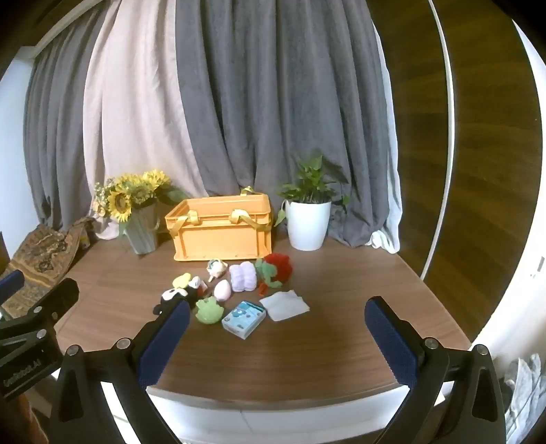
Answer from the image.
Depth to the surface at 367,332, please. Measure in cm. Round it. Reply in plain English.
Looking through the camera, the surface at 367,332 is about 34 cm away.

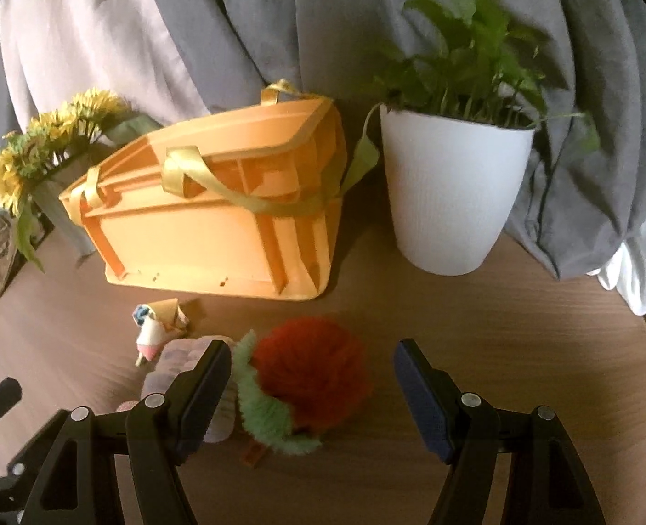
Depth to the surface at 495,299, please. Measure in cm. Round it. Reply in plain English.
Looking through the camera, the surface at 495,299 is about 23 cm away.

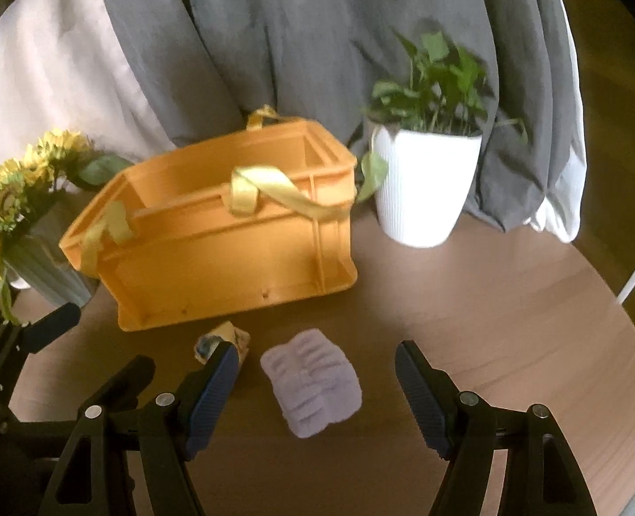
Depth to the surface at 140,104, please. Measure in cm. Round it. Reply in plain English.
Looking through the camera, the surface at 140,104 is about 32 cm away.

